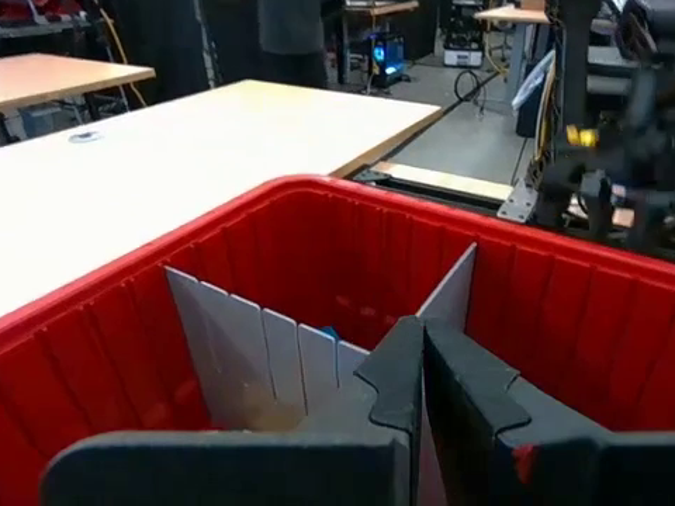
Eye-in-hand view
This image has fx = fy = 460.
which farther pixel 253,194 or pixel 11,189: Pixel 11,189
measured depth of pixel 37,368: 309 mm
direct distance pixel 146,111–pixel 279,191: 1011 mm
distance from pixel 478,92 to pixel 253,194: 4518 mm
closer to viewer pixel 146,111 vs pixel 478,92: Pixel 146,111
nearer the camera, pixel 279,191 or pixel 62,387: Pixel 62,387
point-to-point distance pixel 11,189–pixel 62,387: 740 mm
